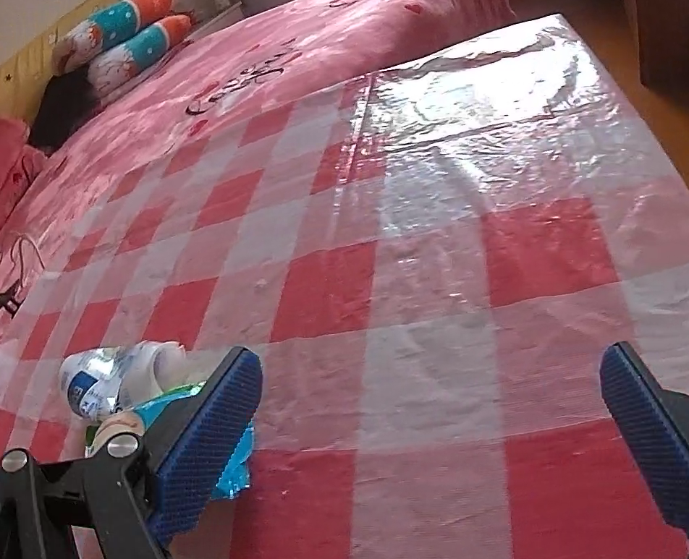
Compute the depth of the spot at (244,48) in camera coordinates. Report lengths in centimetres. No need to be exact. roughly 121 cm
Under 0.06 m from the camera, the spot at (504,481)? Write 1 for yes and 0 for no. 0
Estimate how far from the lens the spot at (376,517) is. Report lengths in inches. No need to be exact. roughly 6 in
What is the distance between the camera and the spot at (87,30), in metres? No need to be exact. roughly 1.59 m
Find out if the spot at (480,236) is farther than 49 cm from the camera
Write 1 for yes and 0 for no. 0
